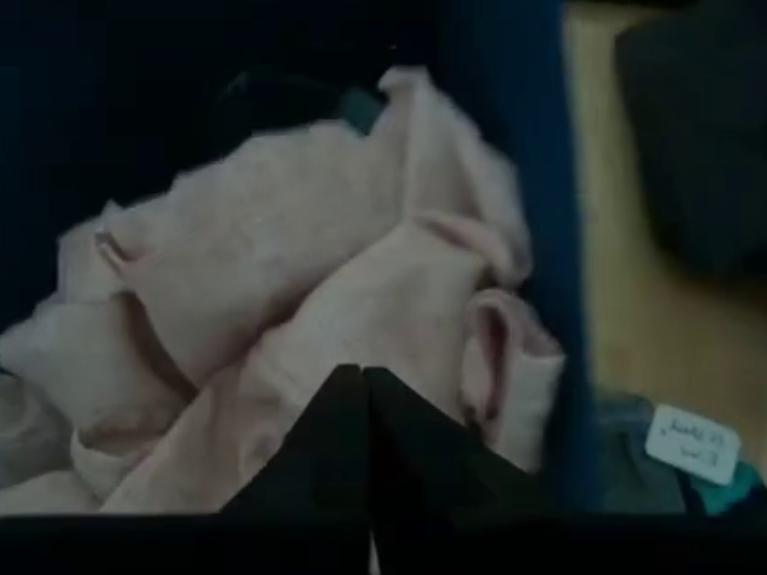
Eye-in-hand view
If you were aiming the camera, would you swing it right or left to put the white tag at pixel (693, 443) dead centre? right
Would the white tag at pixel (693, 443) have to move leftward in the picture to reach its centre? yes
